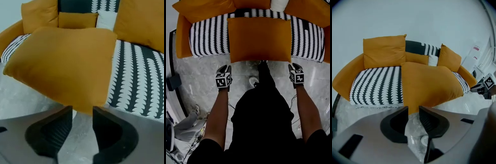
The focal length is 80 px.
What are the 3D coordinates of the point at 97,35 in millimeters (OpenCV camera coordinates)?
(62, -175, 256)

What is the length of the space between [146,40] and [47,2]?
0.758 metres

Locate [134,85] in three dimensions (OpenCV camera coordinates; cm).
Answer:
(20.7, 1.8, 27.4)

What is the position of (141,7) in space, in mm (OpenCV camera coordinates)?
(317, -366, 222)

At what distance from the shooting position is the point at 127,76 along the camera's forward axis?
29.1cm

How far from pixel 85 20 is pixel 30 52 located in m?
0.453

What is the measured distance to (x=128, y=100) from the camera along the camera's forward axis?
0.855 feet

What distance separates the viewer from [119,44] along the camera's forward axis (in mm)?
391

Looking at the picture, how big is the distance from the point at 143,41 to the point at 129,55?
0.525ft

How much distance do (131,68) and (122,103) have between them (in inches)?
6.30

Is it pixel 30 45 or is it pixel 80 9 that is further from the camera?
pixel 80 9

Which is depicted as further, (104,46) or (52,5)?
(52,5)

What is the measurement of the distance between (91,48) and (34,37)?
0.305 metres

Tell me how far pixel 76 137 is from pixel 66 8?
103.4 centimetres

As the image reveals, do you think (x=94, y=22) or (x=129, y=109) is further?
(x=94, y=22)

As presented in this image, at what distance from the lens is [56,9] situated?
0.444 meters

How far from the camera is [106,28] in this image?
16.81 inches

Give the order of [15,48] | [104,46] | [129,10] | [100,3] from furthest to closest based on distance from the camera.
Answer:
[15,48], [100,3], [129,10], [104,46]

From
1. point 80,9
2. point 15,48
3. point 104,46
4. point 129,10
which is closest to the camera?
point 104,46

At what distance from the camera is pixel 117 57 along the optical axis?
1.120 ft

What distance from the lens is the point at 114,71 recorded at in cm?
30.6

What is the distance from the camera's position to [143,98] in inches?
9.88

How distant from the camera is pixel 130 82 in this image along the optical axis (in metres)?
0.281
